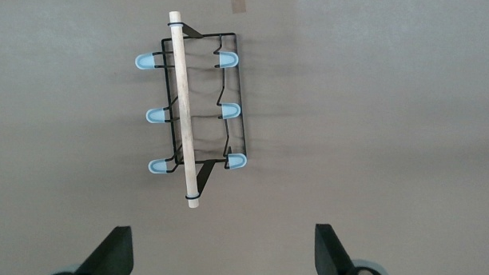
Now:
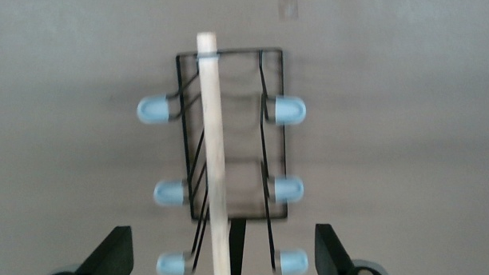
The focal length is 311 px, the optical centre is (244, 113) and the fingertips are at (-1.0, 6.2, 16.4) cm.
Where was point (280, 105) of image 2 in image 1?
[222, 57]
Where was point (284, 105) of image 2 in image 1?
[225, 57]
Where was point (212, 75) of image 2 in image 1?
[179, 36]
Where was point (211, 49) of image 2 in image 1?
[178, 20]
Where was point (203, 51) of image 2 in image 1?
[172, 21]
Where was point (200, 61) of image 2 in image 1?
[171, 28]
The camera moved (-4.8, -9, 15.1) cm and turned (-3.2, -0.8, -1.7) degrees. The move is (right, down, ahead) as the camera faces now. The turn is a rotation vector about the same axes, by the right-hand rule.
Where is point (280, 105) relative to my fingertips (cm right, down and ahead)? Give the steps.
Same point in image 1: (222, 57)
Lens distortion: small
With the camera's turn undone = (222, 57) rotated by (3.2, 0.8, 1.7) degrees = (228, 38)
Parallax in y = 38 − 105 = -67 px
Pixels from centre = 38 − 113 = -75 px
Depth = (focal length × move down − pixels from centre × move ahead) / parallax = (311 × (-9) − (-75) × 15.1) / (-67) = (-2799 − (-1132.5)) / (-67) = -1666.5 / (-67) = 24.9 cm
Right of the camera = (x − centre x) × depth / focal length = (280 − 244) × 24.9 / 311 = 2.9 cm
Down from the camera = (y − centre y) × depth / focal length = (105 − 113) × 24.9 / 311 = -0.6 cm
From the fingertips = (right, down, depth) − fingertips = (2.9, -0.6, 24.9) − (-1.0, 6.2, 16.4) = (3.9, -6.8, 8.5) cm
Between the fingers? no
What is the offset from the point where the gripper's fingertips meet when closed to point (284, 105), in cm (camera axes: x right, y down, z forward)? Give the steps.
Same point in image 1: (225, 57)
Lens distortion: small
With the camera's turn undone = (225, 57) rotated by (3.2, 0.8, 1.7) degrees = (231, 38)
Parallax in y = 38 − 105 = -67 px
Pixels from centre = 38 − 113 = -75 px
Depth = (focal length × move down − pixels from centre × move ahead) / parallax = (311 × (-9) − (-75) × 15.1) / (-67) = (-2799 − (-1132.5)) / (-67) = -1666.5 / (-67) = 24.9 cm
Right of the camera = (x − centre x) × depth / focal length = (284 − 244) × 24.9 / 311 = 3.2 cm
Down from the camera = (y − centre y) × depth / focal length = (105 − 113) × 24.9 / 311 = -0.6 cm
From the fingertips = (right, down, depth) − fingertips = (3.2, -0.6, 24.9) − (-1.0, 6.2, 16.4) = (4.2, -6.8, 8.5) cm
Between the fingers? no
